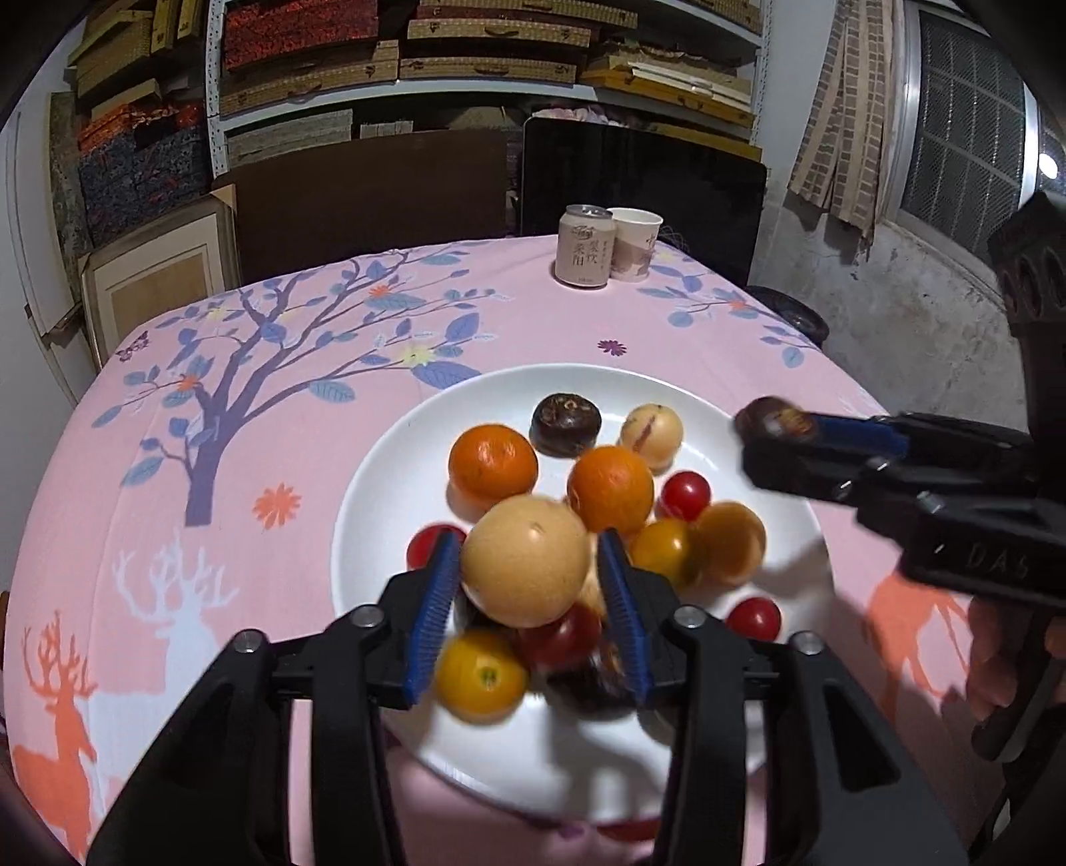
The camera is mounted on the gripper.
Q: Look at the yellow round fruit @ 524,560: is the tomato @ 686,491 to its left or its right in the photo?
A: right
Q: Image question: is the tomato @ 686,491 up or down from the white plate @ 541,762?
A: up
Q: Imagine the robot picked up the yellow round fruit @ 524,560 and placed it at the tomato @ 686,491. Would it have moved the object closer to the camera or farther from the camera?
A: farther
